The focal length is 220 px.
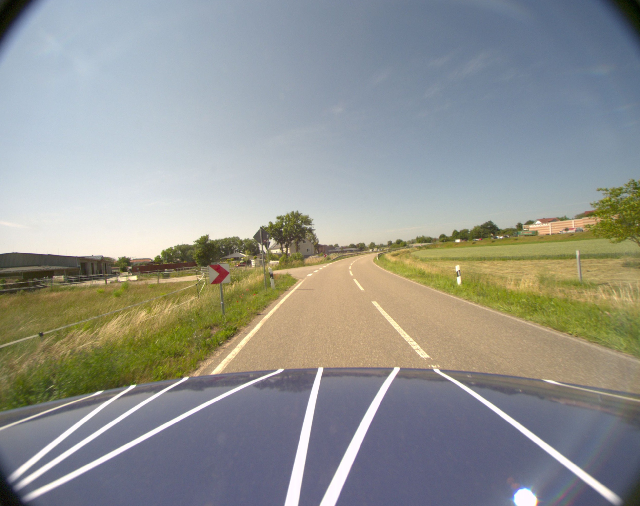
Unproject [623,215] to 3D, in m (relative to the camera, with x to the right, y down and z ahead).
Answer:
(20.82, -2.77, 15.47)

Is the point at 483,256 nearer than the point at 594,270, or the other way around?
the point at 594,270

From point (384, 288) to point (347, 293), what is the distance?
2.02m

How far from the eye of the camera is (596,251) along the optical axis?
983 inches

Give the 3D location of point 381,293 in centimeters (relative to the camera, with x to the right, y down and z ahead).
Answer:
(240, 152, 903)

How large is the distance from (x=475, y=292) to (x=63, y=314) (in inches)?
777

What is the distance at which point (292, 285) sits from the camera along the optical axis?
11366 millimetres

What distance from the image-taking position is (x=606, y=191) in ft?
59.1

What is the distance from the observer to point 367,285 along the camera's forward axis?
36.6 feet

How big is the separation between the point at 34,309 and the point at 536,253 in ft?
156

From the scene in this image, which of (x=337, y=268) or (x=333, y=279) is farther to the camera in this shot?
(x=337, y=268)

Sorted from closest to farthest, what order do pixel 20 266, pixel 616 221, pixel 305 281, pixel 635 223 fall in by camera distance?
pixel 305 281, pixel 635 223, pixel 616 221, pixel 20 266

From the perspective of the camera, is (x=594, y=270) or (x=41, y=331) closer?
(x=41, y=331)

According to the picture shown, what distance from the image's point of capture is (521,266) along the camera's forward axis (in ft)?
75.9

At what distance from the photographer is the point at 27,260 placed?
44338mm

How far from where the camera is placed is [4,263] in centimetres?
4266

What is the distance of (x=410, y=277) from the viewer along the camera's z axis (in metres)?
13.3

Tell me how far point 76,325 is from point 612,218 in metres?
34.5

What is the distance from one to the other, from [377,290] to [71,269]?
2654 inches

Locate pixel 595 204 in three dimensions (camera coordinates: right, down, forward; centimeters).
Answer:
(2240, -414, 1837)

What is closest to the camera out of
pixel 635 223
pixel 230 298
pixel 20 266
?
pixel 230 298

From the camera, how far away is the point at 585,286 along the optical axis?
1139 cm

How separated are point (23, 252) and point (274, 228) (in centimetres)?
5131
